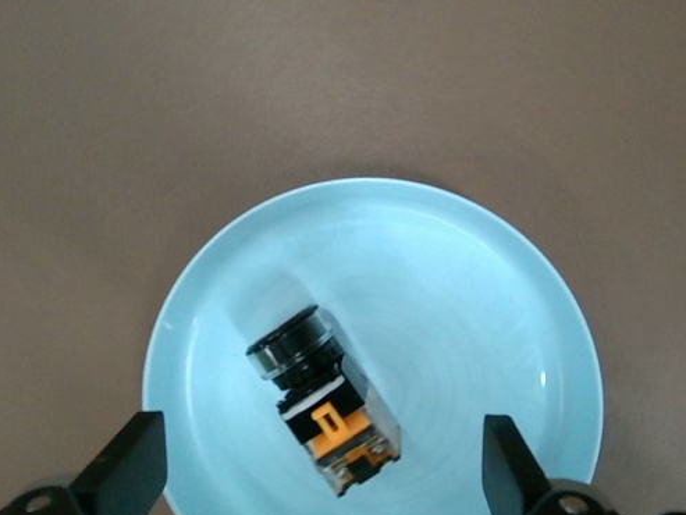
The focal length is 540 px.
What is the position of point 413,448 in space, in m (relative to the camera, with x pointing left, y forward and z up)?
(-0.031, 0.234, -0.082)

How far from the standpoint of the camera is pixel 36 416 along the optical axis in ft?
0.825

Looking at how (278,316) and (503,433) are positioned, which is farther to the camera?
(278,316)

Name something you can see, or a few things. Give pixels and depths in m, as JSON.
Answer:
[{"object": "orange switch", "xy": [322, 397], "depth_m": 0.203}, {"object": "blue plate", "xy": [493, 305], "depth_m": 0.224}]

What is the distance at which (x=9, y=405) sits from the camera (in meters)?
0.252

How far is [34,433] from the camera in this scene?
25.2cm

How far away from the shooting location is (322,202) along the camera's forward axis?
223 mm

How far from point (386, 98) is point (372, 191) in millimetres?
42

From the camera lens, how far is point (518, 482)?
117 mm

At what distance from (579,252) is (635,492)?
0.108 metres

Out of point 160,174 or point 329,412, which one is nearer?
point 329,412

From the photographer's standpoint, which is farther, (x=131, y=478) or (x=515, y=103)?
(x=515, y=103)

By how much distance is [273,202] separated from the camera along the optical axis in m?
0.221

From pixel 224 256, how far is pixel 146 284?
43 millimetres

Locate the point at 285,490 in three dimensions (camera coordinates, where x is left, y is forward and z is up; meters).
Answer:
(0.025, 0.241, -0.102)

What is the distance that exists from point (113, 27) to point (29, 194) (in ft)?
0.273

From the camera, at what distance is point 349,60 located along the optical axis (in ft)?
0.747

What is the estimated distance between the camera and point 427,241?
0.224 metres
